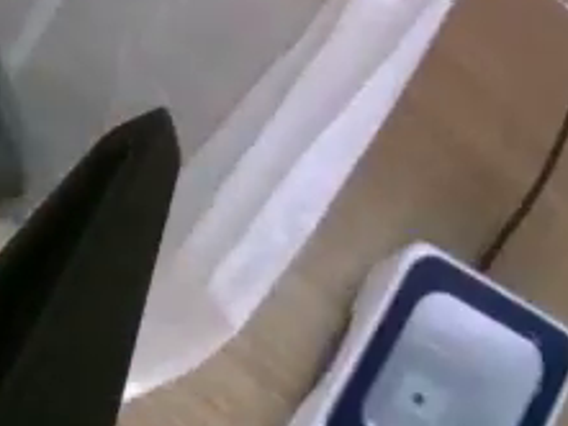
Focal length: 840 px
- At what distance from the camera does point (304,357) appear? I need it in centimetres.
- I'd say 39.5 centimetres.
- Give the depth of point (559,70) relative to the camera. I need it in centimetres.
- 41.7 centimetres or so.
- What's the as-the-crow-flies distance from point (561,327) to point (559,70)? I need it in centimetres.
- They're about 13.6 centimetres apart.
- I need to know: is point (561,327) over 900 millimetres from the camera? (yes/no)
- No
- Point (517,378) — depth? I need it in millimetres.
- Close to 375 millimetres.
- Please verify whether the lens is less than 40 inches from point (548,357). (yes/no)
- Yes
